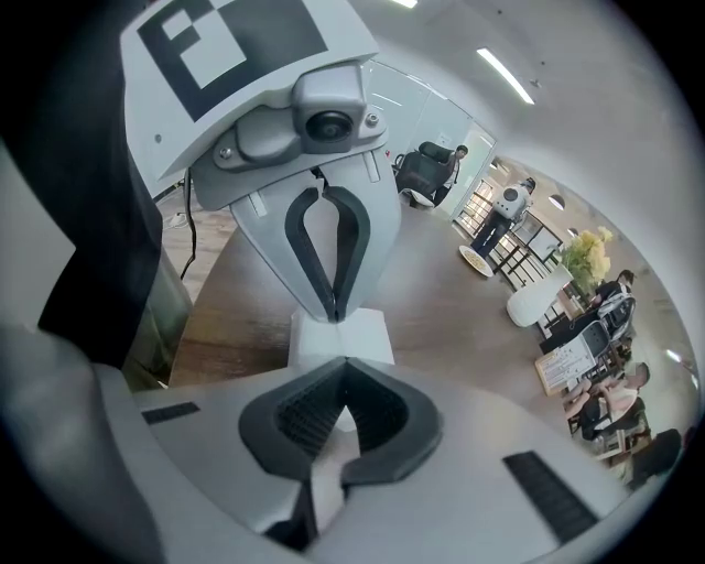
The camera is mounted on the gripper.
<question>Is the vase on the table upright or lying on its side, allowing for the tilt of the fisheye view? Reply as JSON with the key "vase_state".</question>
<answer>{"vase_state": "upright"}</answer>
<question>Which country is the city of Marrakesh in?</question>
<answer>Marrakesh is in Morocco.</answer>
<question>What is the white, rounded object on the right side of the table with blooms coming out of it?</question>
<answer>A flower vase</answer>
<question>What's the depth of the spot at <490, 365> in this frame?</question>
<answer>0.8 ft</answer>
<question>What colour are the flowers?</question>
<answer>Yellow</answer>
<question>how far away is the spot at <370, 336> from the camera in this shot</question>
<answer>0.4 ft</answer>
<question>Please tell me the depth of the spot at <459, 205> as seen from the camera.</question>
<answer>11.6 ft</answer>
